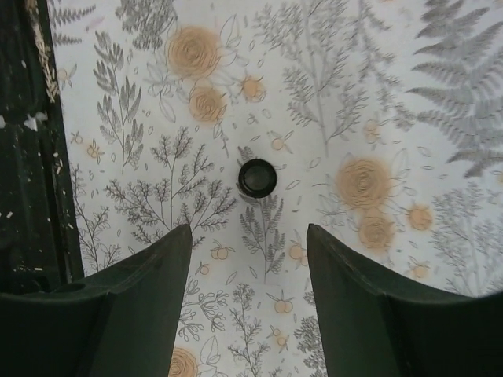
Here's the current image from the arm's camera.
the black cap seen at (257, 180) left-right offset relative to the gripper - right by 0.2 inches
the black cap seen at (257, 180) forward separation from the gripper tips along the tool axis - 3.2 inches
